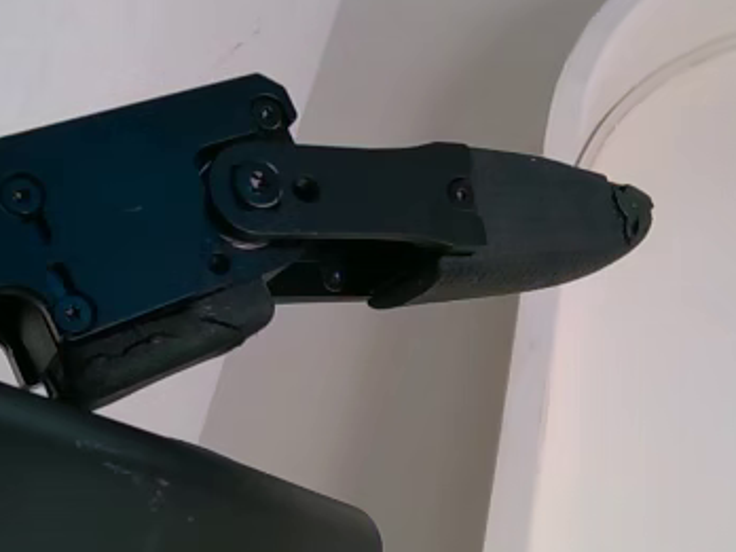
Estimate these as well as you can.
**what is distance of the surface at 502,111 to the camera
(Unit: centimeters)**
About 120.3 centimeters.

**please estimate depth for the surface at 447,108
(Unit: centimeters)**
About 122.2 centimeters.

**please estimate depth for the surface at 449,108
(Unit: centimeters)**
About 122.2 centimeters.

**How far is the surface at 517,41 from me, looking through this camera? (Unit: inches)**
About 49.0 inches.

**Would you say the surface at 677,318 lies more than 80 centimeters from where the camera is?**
Yep.

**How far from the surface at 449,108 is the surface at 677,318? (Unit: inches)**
About 17.4 inches.

